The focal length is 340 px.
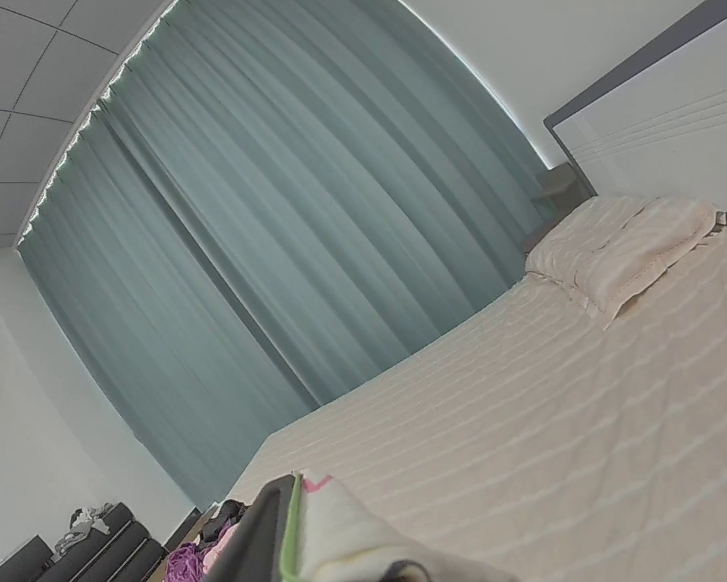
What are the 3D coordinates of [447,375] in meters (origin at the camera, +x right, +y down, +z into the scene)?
(0.285, 0.277, 1.147)

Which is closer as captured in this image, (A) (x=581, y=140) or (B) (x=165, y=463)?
(A) (x=581, y=140)

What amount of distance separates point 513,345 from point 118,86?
2.662m

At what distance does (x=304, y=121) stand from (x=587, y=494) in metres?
1.825

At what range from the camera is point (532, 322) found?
1.048 meters

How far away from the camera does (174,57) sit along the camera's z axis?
1674mm

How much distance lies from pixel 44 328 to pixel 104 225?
3.609 ft

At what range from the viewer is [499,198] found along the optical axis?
5.471 ft

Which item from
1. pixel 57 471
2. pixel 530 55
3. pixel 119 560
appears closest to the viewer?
pixel 530 55

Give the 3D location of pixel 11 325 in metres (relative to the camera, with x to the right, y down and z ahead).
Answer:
(-2.661, 0.254, 1.788)

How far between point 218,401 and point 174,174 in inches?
58.88

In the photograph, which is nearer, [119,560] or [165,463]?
[119,560]

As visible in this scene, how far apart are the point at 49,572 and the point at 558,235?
10.356 ft

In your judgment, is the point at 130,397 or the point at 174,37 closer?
the point at 174,37

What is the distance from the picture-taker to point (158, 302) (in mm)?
2006

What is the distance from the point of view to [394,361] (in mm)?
1868

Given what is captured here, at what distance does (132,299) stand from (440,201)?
6.676ft

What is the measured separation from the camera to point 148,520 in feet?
6.381

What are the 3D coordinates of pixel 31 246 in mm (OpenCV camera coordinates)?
(-2787, -419, 2094)

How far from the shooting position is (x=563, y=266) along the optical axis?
102.1cm

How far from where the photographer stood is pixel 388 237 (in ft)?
5.766

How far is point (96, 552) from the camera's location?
147.1 cm

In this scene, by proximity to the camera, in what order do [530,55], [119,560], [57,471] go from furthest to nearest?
[57,471] → [119,560] → [530,55]
